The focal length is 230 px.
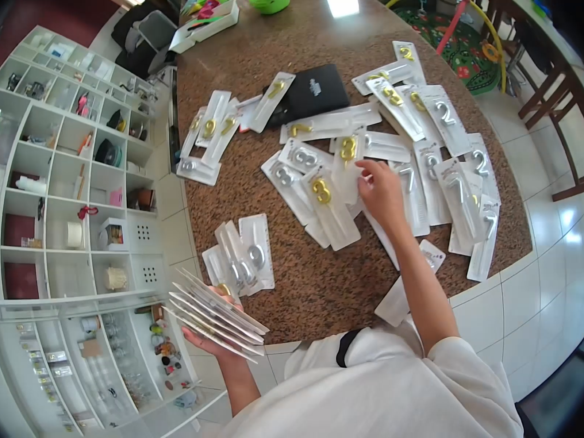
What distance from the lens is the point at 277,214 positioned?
0.464m

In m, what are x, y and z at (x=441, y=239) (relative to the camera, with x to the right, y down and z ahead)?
(0.279, 0.037, 0.349)

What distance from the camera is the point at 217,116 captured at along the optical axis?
53.5 centimetres

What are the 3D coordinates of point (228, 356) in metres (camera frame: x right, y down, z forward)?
(-0.099, 0.222, 0.304)

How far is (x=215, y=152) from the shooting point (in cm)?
53.7

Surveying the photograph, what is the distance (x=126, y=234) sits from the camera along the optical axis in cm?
140.1

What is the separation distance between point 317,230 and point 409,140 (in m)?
0.257

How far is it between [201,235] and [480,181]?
645 mm

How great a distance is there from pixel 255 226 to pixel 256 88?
0.369 metres

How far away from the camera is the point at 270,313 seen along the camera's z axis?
0.448 meters

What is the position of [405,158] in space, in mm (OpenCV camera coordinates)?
(221, -118, 387)

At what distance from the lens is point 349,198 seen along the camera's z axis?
1.311ft

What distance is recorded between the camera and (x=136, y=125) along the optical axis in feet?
6.080

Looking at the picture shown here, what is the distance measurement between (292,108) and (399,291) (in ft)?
1.422

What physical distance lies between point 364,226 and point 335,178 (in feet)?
0.344

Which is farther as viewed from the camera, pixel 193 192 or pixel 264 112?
pixel 193 192

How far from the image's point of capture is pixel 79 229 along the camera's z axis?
1089mm

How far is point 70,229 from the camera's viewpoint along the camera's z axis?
108.4 centimetres

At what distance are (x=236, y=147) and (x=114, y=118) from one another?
7.583 feet
